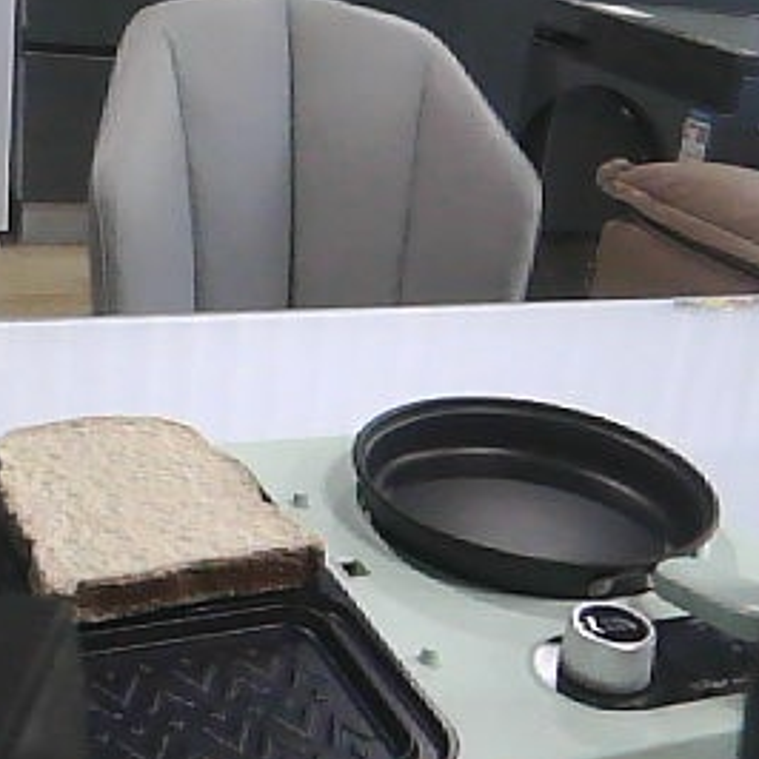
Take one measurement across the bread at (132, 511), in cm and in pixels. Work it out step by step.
True size ≈ 10.1 cm
Edge pixels: (14, 532), (262, 489)
Size in pixels = √((262 - 14)² + (532 - 489)²) = 252 px
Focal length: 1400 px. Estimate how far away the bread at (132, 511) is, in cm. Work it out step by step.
Distance = focal length × true size / size in pixels = 1400 × 10.1 / 252 = 56.1 cm
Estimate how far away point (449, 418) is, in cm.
68.8
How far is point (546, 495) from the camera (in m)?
0.66
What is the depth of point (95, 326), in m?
0.94
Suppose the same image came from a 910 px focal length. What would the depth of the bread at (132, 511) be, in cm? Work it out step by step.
Distance = focal length × true size / size in pixels = 910 × 10.1 / 252 = 36.5 cm
